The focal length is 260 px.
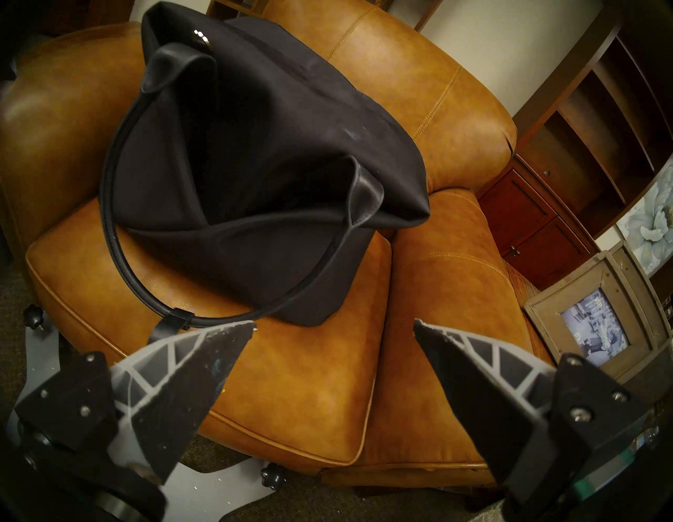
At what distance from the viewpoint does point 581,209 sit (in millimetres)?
1362

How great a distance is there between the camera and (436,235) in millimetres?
488

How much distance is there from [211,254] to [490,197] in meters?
1.462

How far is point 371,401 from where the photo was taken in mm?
343

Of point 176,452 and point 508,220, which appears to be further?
point 508,220

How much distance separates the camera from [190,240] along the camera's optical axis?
230 millimetres

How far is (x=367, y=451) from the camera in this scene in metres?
0.291

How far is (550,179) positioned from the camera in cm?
134.2

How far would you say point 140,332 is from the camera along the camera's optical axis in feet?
0.811

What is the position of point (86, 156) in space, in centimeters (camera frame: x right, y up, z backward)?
(-28.0, 11.1, -23.6)

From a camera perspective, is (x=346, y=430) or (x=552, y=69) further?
(x=552, y=69)

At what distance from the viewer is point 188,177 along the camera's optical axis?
221mm

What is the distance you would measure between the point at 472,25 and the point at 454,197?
85.0cm

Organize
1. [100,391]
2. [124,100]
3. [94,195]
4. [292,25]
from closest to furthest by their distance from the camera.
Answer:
[100,391]
[124,100]
[94,195]
[292,25]

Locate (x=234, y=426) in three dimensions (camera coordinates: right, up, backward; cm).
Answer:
(-10.5, -18.4, -25.1)

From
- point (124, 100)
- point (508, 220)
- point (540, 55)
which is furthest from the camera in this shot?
point (508, 220)

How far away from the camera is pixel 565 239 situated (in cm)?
125.9

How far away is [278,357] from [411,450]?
0.187 meters

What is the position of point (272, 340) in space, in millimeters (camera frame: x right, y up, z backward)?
(-76, -107, -314)

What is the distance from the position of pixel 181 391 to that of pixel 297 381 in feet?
0.873

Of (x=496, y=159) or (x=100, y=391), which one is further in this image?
(x=496, y=159)

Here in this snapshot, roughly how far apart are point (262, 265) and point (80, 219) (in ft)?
0.796

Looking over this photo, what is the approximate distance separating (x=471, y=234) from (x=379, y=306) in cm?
22.9
